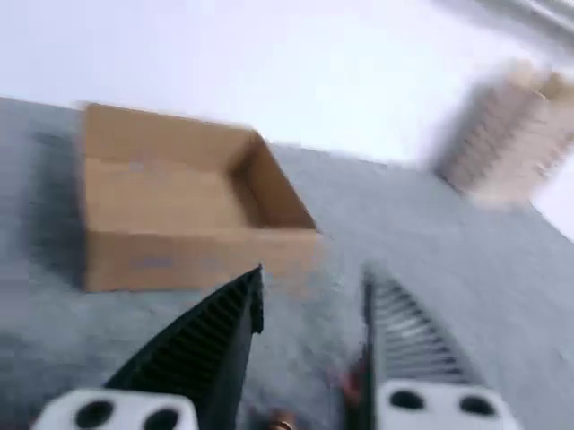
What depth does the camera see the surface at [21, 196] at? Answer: Approx. 28.9 cm
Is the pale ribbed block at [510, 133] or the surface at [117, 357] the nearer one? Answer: The surface at [117, 357]
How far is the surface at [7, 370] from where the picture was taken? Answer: Approx. 19.6 cm
